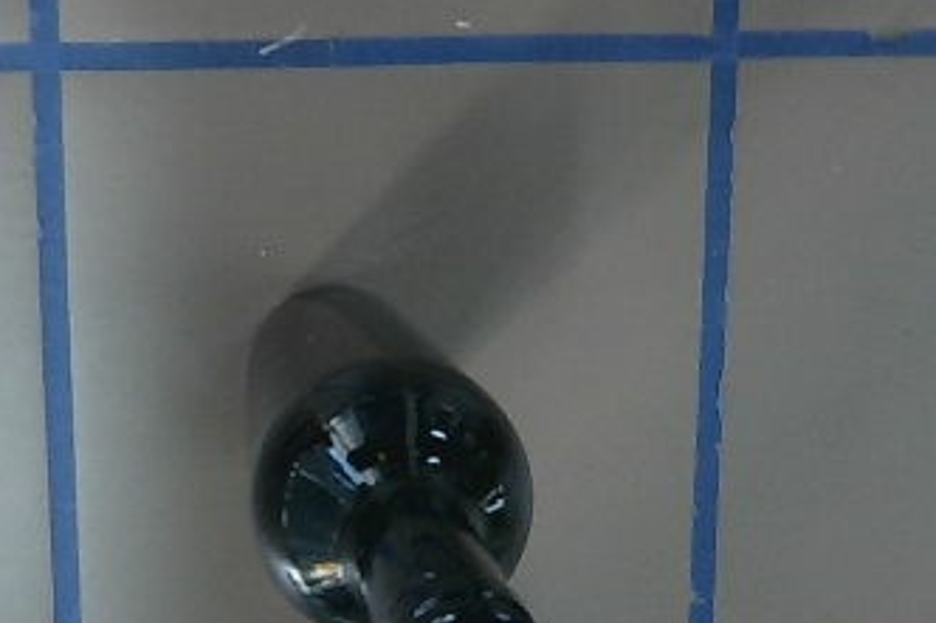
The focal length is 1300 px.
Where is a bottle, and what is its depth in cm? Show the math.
Position in the image: (393, 491)
Endpoints: (256, 529), (531, 506)
Apparent size = √((531 - 256)² + (529 - 506)²) = 276 px
Real size ≈ 6.8 cm
Distance = focal length × real size / apparent size = 1300 × 6.8 / 276 = 32.0 cm
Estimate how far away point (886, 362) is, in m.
0.467
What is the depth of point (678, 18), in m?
0.439
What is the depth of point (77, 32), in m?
0.422
